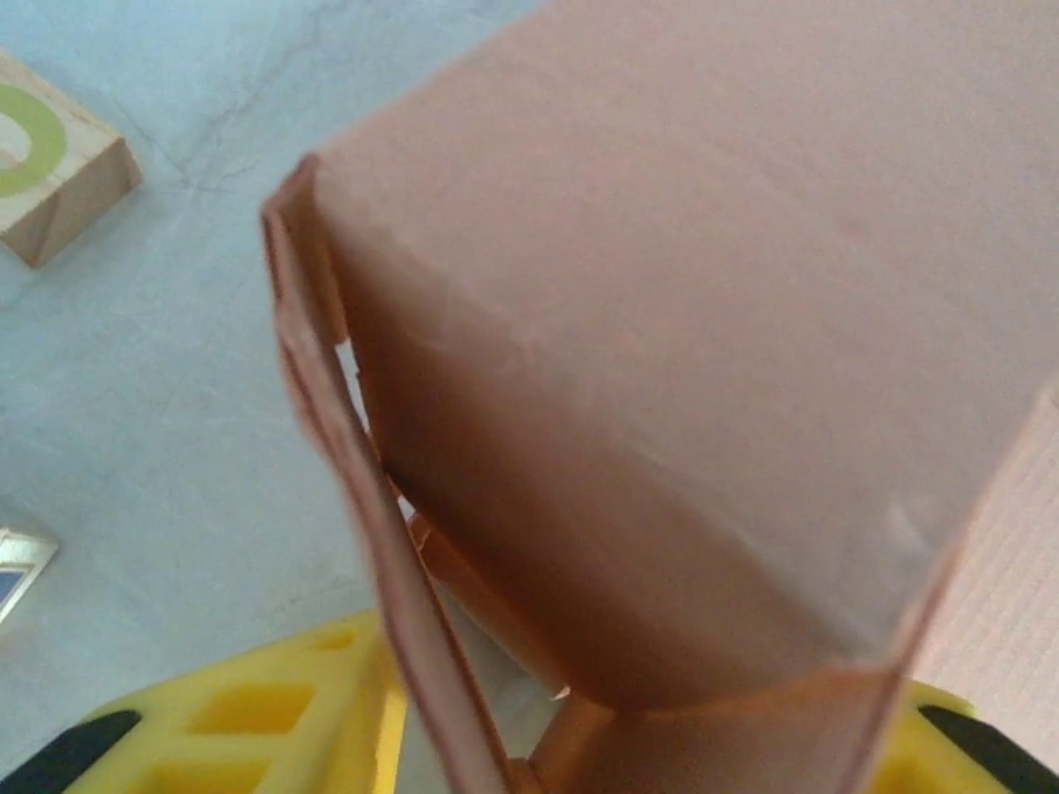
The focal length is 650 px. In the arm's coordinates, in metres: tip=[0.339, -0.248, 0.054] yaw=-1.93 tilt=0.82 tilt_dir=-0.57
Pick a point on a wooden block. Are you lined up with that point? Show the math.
Wooden block: at (50, 174)
Where the gripper would land if it went straight down: (488, 642)
Offset right in the picture ≈ -0.085 m
Offset up in the picture ≈ 0.081 m
Picture right, in the arm's axes = (cos(yaw), sin(yaw)) = (cos(-1.93), sin(-1.93)) = (-0.352, -0.936)
Picture up, in the arm's axes = (-sin(yaw), cos(yaw)) = (0.936, -0.352)
Move = offset right * picture right + offset up * picture up = -0.085 * (-0.352, -0.936) + 0.081 * (0.936, -0.352) = (0.106, 0.051) m
Goal = tip + move = (0.339, -0.248) + (0.106, 0.051) = (0.445, -0.197) m
Length of the move = sqrt(0.106^2 + 0.051^2) = 0.118 m
Lined up (within 0.02 m)? 0.118 >= 0.02, so no
